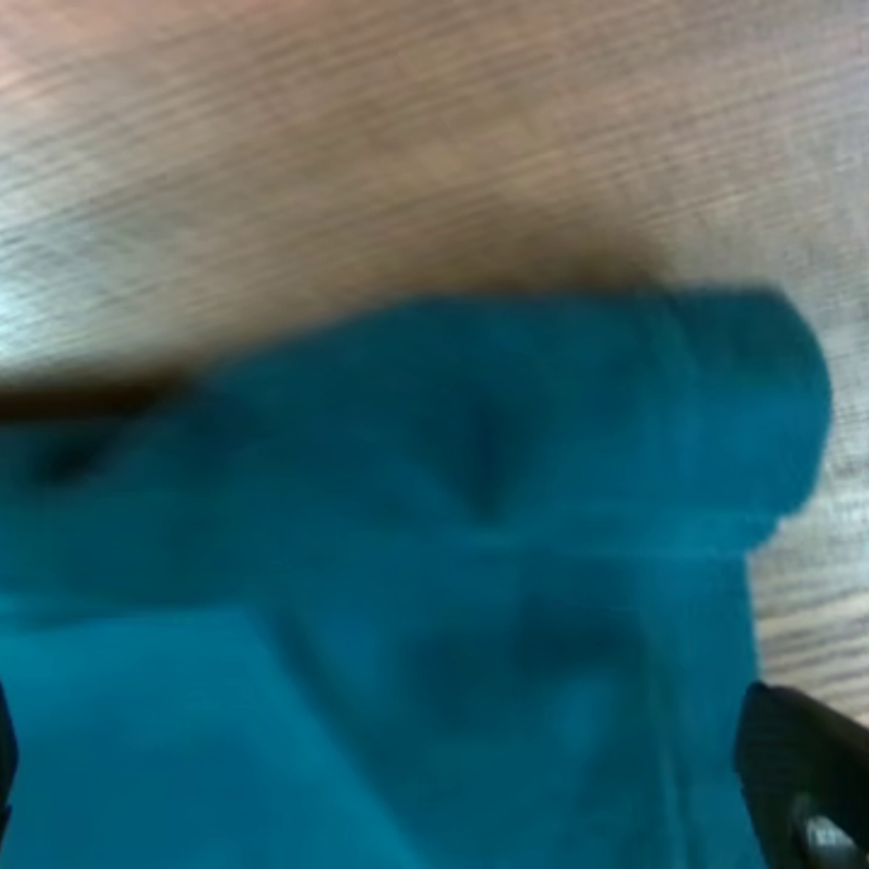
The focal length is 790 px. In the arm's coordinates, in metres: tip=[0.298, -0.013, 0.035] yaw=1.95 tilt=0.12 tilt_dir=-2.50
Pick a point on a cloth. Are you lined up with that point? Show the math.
Cloth: pixel (341, 595)
Going straight down, the gripper lands at: (399, 555)
Offset right in the image ~ -0.010 m
Offset up in the image ~ -0.008 m
Image right, in the arm's axes = (cos(yaw), sin(yaw)) = (cos(1.95), sin(1.95)) = (-0.370, 0.929)
Image up, in the arm's axes = (-sin(yaw), cos(yaw)) = (-0.929, -0.370)
Move = offset right * image right + offset up * image up = -0.010 * (-0.370, 0.929) + (-0.008) * (-0.929, -0.370) = (0.011, -0.006) m
Goal = tip + move = (0.298, -0.013) + (0.011, -0.006) = (0.309, -0.019) m
Length of the move = sqrt(0.011**2 + (-0.006)**2) = 0.013 m
Lined up (within 0.02 m)? 0.013 < 0.02, so yes
